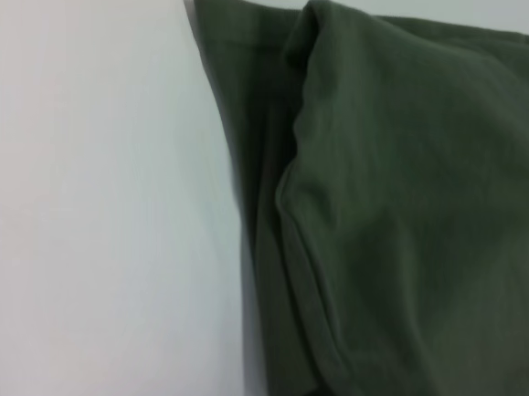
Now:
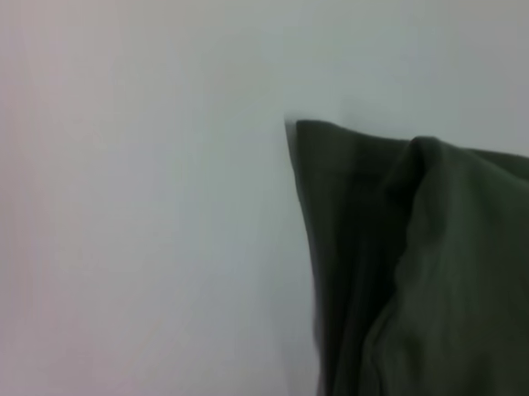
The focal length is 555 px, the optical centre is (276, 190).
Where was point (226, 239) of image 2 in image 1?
[136, 115]
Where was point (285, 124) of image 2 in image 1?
[183, 1]
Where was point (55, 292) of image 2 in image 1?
out of view
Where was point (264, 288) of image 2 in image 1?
[180, 158]
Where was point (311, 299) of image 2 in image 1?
[227, 165]
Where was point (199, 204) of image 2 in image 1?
[105, 84]
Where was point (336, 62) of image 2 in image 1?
out of view
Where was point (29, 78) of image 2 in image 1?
out of view
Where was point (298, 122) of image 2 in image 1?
out of view
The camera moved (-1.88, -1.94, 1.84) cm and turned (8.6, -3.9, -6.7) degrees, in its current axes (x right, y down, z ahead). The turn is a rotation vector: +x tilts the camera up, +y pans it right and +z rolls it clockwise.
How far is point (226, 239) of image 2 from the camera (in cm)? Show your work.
Same point in image 1: (136, 115)
Lens distortion: small
Without the rotation = (136, 115) rotated by (-8.6, 3.9, 6.7) degrees = (181, 186)
Parallax in y = 186 − 239 = -53 px
Pixels from centre = 186 − 190 = -4 px
Depth = (focal length × move down − pixels from centre × move ahead) / parallax = (555 × (-1.94) − (-4) × 1.84) / (-53) = (-1076.7 − (-7.36)) / (-53) = -1069.34 / (-53) = 20.2 cm
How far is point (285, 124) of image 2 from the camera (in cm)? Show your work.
Same point in image 1: (183, 1)
Lens distortion: small
Without the rotation = (183, 1) rotated by (-8.6, 3.9, 6.7) degrees = (241, 84)
Parallax in x = 241 − 285 = -44 px
Pixels from centre = 241 − 276 = -35 px
Depth = (focal length × move right − pixels from centre × move ahead) / parallax = (555 × (-1.88) − (-35) × 1.84) / (-44) = (-1043.4 − (-64.4)) / (-44) = -979 / (-44) = 22.2 cm
